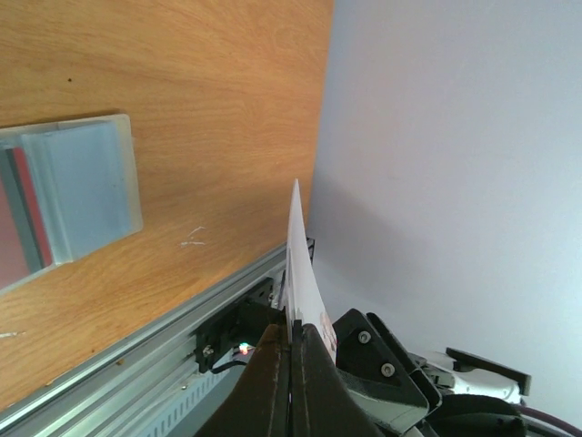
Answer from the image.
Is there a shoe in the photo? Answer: No, there is no shoe in the photo.
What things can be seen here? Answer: There is a wooden surface, a clear holder with coloured flat items, a metal rail, a dark gripper with a white card-like piece, robot parts and a pale wall.
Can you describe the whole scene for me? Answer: A dark gripper holds a thin white card-like piece near the edge of a wooden surface. Flat blue, red and grey items sit in a clear holder on the wood, and a metal rail runs along the edge. Black and white robot parts and a plain pale wall are also in view.
Estimate the camera's range to the surface at column 412, row 415. [m] A rough figure will do. Number only. Answer: 0.18
please estimate depth for the surface at column 448, row 77
[m] A rough figure will do. Number only. Answer: 0.63
Which sits in front relative to the camera, the surface at column 55, row 200 or the pulled card located at column 299, row 264? Answer: pulled card located at column 299, row 264
Q: distance between the pulled card located at column 299, row 264 and the surface at column 448, row 77 in m? A rough figure will do. Number only. Answer: 0.65
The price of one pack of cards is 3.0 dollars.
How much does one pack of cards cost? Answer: One pack of cards costs 3.0 dollars.
